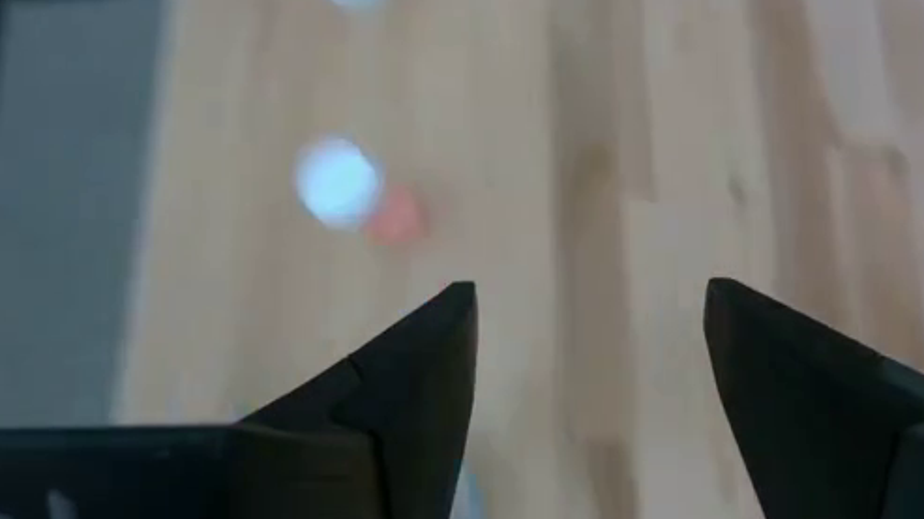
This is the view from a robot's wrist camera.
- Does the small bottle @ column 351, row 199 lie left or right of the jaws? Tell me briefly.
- It's left for the small bottle @ column 351, row 199.
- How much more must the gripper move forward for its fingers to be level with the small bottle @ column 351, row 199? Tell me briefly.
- Estimated 9.5 cm.
